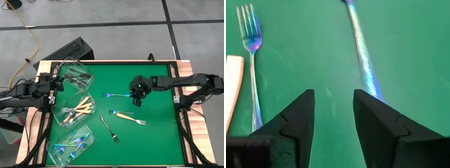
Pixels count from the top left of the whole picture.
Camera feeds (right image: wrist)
left shift needed to align gripper with the cream-handled fork located at (x=227, y=95)?
A) Yes B) No

A) Yes

Estimate the camera's range to the cream-handled fork located at (x=227, y=95).
A) 12.2 cm B) 21.6 cm C) 6.9 cm

B) 21.6 cm

